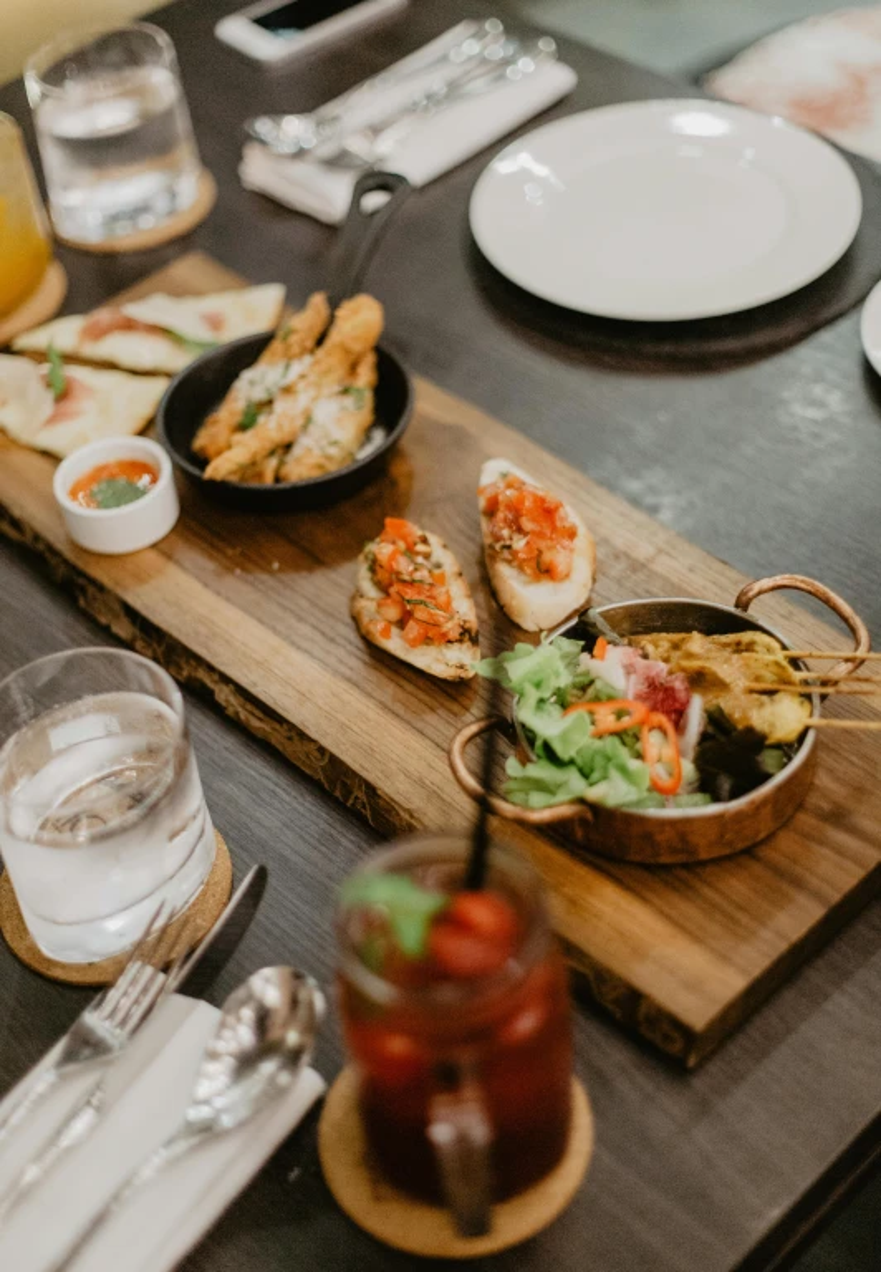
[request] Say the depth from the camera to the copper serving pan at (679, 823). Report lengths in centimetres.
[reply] 79.3
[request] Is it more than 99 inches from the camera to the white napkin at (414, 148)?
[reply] no
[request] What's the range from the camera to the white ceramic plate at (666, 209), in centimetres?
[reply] 119.1
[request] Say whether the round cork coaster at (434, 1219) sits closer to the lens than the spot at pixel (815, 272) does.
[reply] yes
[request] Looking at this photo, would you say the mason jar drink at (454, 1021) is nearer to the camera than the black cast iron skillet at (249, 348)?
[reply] yes
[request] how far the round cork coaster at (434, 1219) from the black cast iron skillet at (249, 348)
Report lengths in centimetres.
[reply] 52.5
